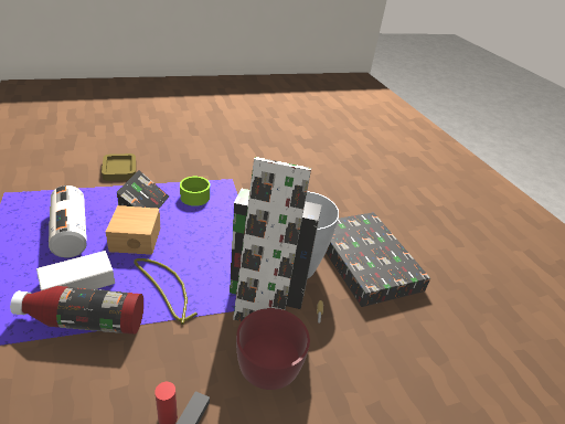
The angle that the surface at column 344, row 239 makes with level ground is 0 deg.
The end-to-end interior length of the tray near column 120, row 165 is 2.5 inches.
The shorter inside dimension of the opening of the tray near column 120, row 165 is 1.9 inches.
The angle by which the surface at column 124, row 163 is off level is 2 deg.
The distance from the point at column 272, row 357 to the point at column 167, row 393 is 6.1 inches.
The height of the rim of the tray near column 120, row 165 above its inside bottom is 0.3 inches.
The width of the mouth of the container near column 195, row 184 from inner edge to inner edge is 2.0 inches.
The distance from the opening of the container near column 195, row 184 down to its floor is 0.9 inches.
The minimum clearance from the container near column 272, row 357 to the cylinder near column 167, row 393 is 3.4 inches.
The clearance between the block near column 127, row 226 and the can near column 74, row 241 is 1.1 inches.
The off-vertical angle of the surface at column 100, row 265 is 90 deg.
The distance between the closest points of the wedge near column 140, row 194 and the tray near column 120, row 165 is 1.6 inches.
